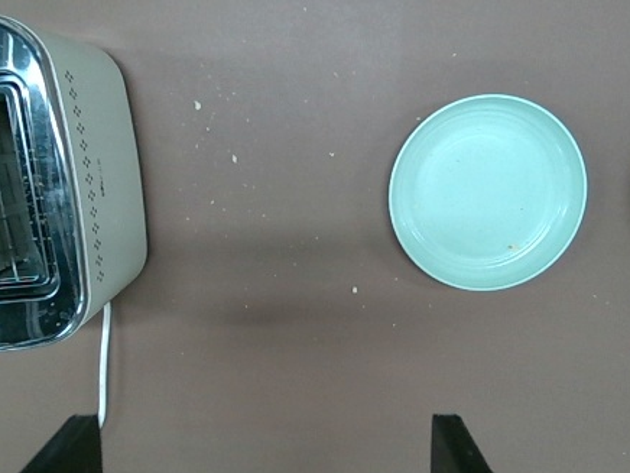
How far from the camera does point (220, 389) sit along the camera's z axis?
63.0 centimetres

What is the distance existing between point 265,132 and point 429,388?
0.33 meters

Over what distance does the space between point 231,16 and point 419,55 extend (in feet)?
0.63

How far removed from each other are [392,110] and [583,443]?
1.424 ft

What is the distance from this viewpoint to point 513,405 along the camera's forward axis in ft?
2.09

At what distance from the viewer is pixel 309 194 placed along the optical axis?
0.58 m

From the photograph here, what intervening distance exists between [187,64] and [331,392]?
1.263 ft

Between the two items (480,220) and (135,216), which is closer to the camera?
(135,216)

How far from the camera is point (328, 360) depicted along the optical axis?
623 millimetres

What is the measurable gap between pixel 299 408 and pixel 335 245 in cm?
19.2

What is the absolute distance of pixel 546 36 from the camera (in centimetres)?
55.5

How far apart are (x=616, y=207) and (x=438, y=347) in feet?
0.78

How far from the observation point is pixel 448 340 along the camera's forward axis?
0.62m

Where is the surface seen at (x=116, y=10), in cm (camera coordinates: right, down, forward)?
(-19.9, -22.6, 54.5)

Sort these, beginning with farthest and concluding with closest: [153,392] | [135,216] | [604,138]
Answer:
[153,392]
[604,138]
[135,216]

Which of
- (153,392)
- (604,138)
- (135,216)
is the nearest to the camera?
(135,216)

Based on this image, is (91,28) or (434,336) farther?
(434,336)

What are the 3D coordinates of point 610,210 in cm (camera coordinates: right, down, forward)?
(31.1, -2.8, 59.2)

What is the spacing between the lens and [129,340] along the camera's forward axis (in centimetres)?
61.7

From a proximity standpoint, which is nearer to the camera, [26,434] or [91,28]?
[91,28]

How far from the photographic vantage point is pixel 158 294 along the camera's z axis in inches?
23.88

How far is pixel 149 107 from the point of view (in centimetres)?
56.5

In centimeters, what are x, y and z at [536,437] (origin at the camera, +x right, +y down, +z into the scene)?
(25.1, 22.7, 64.5)
